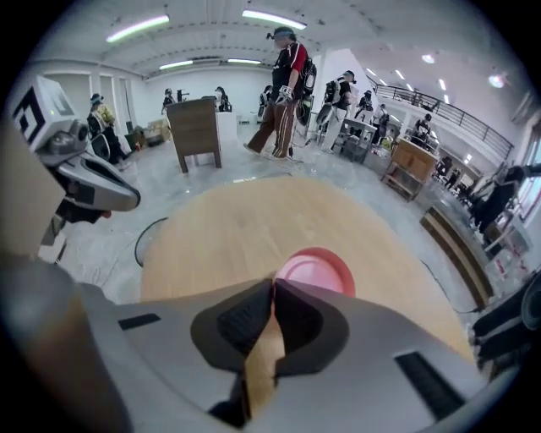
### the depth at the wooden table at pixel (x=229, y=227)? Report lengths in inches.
8.4 inches.

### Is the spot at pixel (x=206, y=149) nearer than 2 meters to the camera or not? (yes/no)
Yes.

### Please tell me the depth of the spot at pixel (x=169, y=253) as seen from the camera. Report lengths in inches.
6.5 inches.

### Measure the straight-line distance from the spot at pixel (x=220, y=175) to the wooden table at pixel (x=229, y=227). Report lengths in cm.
123.4 centimeters.

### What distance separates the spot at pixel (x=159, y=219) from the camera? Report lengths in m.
0.758 meters.

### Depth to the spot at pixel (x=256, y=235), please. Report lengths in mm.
208 millimeters.

